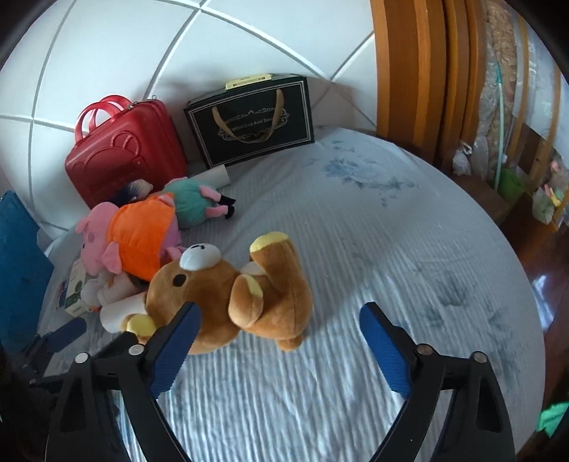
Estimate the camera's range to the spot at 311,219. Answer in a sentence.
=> The estimated depth of the spot at 311,219 from the camera is 341 mm.
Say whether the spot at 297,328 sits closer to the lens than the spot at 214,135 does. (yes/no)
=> yes
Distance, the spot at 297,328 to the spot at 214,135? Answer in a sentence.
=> As the crow flies, the spot at 297,328 to the spot at 214,135 is 429 mm.
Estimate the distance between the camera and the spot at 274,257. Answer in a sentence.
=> The image puts the spot at 274,257 at a depth of 178 mm.
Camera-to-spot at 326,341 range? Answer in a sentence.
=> From where the picture was taken, the spot at 326,341 is about 220 mm away.
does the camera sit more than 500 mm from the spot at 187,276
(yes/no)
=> no
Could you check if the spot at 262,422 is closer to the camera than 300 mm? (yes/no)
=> yes
